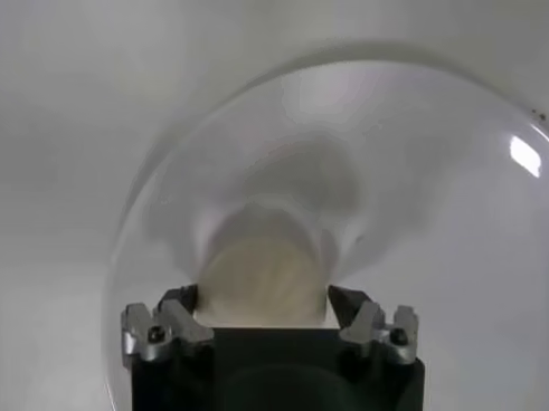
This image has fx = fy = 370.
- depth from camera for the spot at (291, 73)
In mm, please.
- It's roughly 241 millimetres from the lens.
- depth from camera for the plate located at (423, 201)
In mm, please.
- It's roughly 247 millimetres from the lens.
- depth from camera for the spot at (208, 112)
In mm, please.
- It's roughly 238 millimetres from the lens.
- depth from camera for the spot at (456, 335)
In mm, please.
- It's roughly 255 millimetres from the lens.
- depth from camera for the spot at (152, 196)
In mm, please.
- It's roughly 220 millimetres from the lens.
